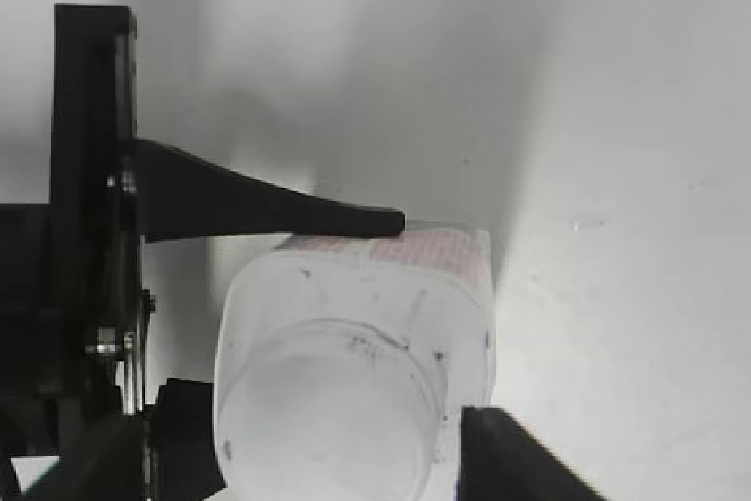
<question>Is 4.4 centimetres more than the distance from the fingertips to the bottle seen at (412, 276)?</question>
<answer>no</answer>
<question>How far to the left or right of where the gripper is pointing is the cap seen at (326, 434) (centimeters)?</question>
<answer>0.5 centimetres right, approximately.</answer>
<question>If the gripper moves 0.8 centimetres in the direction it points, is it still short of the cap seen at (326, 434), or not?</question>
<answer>yes</answer>
